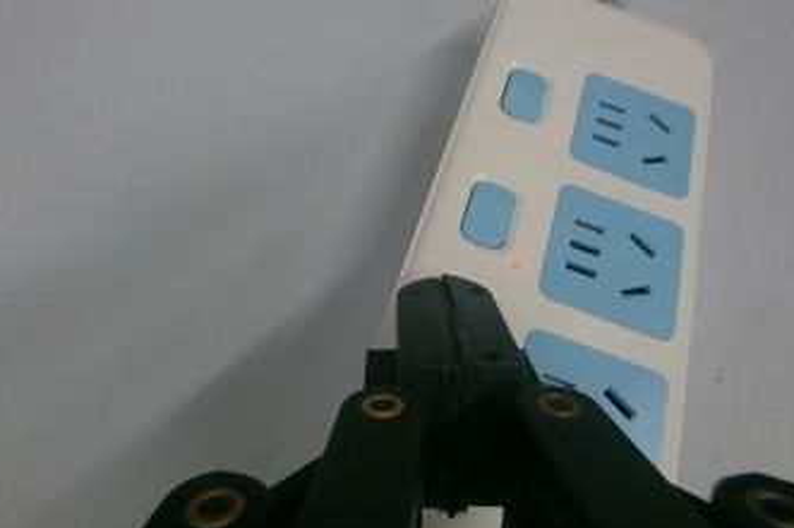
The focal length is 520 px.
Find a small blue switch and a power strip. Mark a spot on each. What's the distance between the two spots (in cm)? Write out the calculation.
Small blue switch: pixel (490, 198), depth ≈ 13.0 cm
Power strip: pixel (562, 214), depth ≈ 13.1 cm
Offset in the image plane ≈ 1.9 cm
Depth offset = 13.1 − 13.0 = 0.1 cm
Total distance = √(offset in the image plane² + depth offset²) = √(1.9² + 0.1²) = 1.9 cm
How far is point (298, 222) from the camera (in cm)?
15.3
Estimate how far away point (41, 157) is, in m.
0.15
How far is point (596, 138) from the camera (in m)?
0.14
